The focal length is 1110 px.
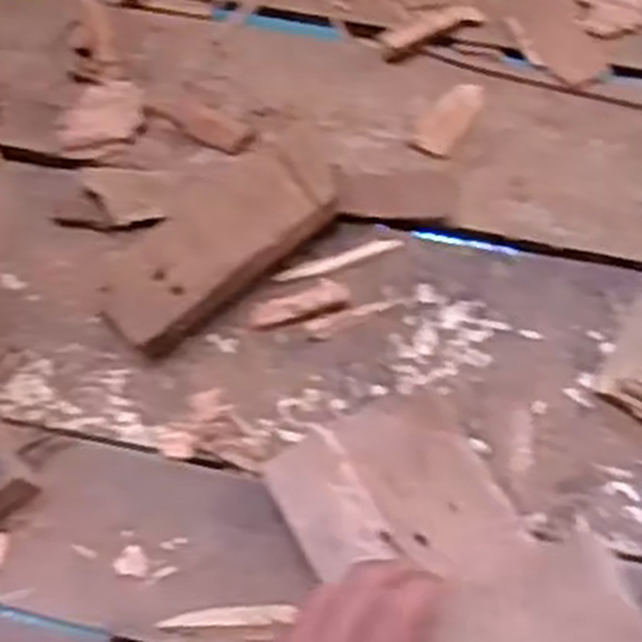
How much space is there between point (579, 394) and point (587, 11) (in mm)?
276

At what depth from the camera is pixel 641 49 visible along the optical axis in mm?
735

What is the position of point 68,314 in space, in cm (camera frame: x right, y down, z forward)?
(-16.0, -0.6, 73.9)

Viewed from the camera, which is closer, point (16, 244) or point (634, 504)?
point (634, 504)

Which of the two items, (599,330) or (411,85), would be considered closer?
(599,330)

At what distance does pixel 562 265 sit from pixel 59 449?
331 millimetres

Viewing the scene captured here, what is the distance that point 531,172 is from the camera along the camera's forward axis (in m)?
0.73

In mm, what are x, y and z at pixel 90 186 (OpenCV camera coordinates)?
(-154, -92, 768)

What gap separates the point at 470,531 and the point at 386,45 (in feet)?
1.16

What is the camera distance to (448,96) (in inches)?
29.47

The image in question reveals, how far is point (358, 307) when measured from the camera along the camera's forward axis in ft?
2.30

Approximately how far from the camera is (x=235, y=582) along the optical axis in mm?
663

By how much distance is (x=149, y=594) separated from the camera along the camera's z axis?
0.67 meters

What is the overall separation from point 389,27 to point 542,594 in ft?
1.43

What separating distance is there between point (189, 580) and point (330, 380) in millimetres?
140

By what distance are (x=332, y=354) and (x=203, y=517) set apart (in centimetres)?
12.2

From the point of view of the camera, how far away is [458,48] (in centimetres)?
76.2

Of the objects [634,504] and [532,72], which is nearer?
[634,504]

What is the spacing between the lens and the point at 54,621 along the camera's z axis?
67.4 centimetres

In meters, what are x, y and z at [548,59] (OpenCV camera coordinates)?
(0.157, -0.181, 0.746)

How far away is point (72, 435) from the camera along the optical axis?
714 millimetres
